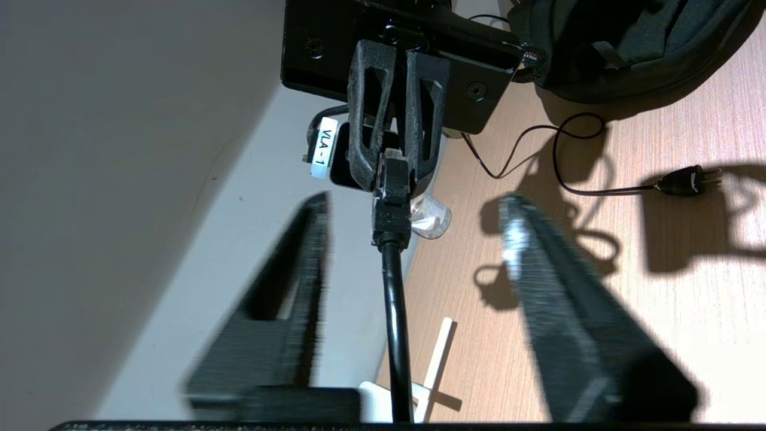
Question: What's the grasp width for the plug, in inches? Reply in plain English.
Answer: Best guess: 1.2 in.

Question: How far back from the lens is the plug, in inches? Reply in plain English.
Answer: Somewhere near 15.2 in.

